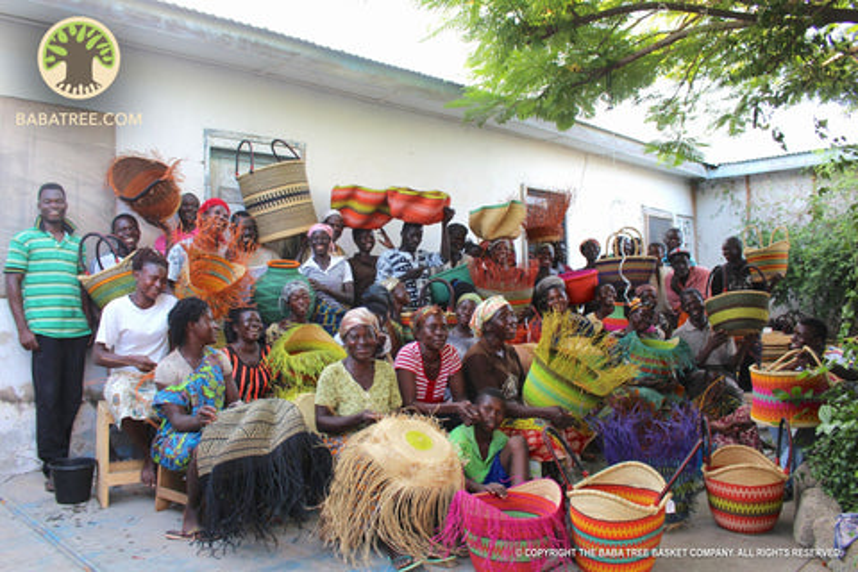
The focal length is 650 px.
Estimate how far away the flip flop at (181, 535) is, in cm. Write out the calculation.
Endpoints: (163, 535), (199, 535)
Real span ≈ 18.5 cm
Apparent span = 199 − 163 = 36 px
Depth = focal length × real span ÷ apparent span = 650 × 18.5 ÷ 36 = 334.0 cm
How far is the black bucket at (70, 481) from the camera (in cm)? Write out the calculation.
Endpoints: (73, 458), (73, 505)
Real span ≈ 28.5 cm
Apparent span = 505 − 458 = 47 px
Depth = focal length × real span ÷ apparent span = 650 × 28.5 ÷ 47 = 394.1 cm
